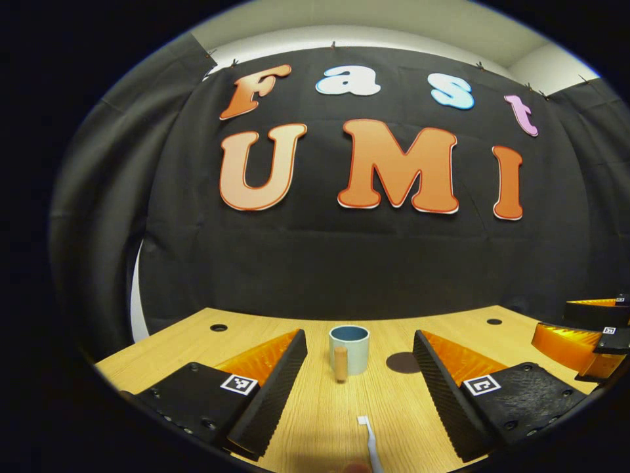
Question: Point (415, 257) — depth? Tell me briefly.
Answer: The camera depth at point (415, 257) is 57.3cm.

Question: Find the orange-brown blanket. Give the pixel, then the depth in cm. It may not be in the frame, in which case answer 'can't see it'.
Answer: can't see it

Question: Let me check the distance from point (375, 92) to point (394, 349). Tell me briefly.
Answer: The distance from point (375, 92) to point (394, 349) is 89.1cm.

